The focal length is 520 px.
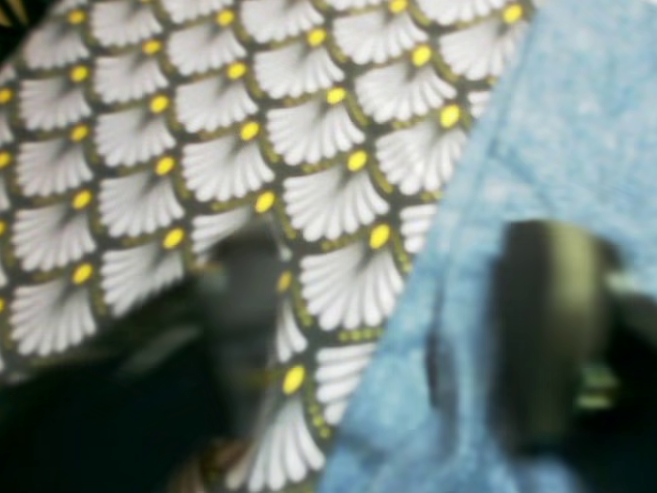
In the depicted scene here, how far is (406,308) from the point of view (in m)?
0.12

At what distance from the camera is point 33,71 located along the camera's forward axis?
21.1 cm

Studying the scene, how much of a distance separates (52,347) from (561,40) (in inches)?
6.49

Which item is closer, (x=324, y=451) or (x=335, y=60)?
(x=324, y=451)

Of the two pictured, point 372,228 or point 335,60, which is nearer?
point 372,228

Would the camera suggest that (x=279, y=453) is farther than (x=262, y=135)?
No

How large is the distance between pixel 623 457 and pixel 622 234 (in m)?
0.06

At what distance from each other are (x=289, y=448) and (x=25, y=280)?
10.2 cm

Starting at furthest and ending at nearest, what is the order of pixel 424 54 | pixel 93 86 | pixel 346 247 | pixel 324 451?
pixel 93 86 > pixel 424 54 > pixel 346 247 > pixel 324 451

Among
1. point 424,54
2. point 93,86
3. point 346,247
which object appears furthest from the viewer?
point 93,86

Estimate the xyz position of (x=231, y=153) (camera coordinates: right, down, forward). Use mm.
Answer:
(-28, -28, 165)

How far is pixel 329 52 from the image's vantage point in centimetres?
17.2

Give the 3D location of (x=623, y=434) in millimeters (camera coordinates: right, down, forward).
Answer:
(46, 29, 74)

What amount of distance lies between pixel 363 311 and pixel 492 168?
0.05 metres

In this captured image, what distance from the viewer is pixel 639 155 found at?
0.12 m

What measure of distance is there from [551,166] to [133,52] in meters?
0.15

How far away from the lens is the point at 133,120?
7.30 inches

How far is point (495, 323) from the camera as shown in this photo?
0.365 feet

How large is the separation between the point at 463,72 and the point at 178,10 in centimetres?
11.2

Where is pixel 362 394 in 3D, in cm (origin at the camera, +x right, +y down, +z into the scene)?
(0.8, 3.3, 11.5)

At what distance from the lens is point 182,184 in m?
0.17

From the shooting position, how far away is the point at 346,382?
4.65 inches

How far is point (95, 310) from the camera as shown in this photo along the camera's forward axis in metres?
0.15
